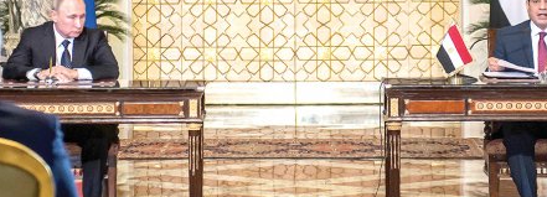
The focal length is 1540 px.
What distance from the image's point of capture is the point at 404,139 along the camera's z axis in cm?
1295

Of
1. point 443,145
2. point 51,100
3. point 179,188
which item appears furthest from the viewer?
point 443,145

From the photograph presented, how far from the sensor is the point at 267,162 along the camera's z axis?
11.5m

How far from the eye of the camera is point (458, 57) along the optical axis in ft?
27.2

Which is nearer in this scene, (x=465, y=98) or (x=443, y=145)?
(x=465, y=98)

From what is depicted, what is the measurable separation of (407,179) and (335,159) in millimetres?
1213

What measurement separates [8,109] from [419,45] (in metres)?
10.3

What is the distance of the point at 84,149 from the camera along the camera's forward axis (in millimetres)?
7990

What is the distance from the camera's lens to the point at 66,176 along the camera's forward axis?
14.0ft

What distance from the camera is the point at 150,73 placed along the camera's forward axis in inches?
573

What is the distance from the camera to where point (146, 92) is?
742 cm

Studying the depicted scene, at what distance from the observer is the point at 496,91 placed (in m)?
7.52

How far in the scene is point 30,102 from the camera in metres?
7.58

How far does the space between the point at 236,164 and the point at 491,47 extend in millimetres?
2096

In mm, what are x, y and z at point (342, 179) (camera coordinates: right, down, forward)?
(474, 550, 10488)

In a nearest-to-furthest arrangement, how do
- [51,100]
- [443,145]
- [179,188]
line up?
[51,100] < [179,188] < [443,145]

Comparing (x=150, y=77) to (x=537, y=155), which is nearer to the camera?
(x=537, y=155)

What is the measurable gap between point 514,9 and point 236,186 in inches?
110

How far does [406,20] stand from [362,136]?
1913 millimetres

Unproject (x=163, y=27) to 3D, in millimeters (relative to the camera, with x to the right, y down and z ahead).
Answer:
(-1038, -665, 14485)

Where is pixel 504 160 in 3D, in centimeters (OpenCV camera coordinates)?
(120, 32, 799)

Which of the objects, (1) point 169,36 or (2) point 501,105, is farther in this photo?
(1) point 169,36

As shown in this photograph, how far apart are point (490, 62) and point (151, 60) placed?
6889mm
